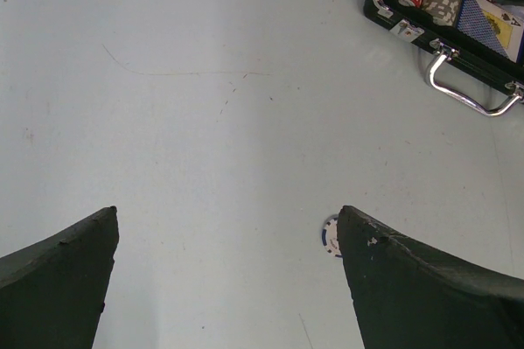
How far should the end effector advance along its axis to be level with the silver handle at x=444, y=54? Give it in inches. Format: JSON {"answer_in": 10.7}
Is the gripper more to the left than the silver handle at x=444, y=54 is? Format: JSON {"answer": true}
